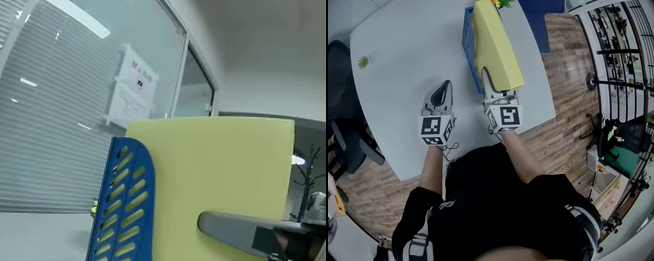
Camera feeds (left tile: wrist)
the folder at 221,206 depth from viewpoint - 16.3 cm.
pixel 274,174 depth from viewpoint - 15.3 cm.
pixel 172,124 depth from viewpoint - 23.2 cm.
pixel 130,235 depth from viewpoint - 19.6 cm.
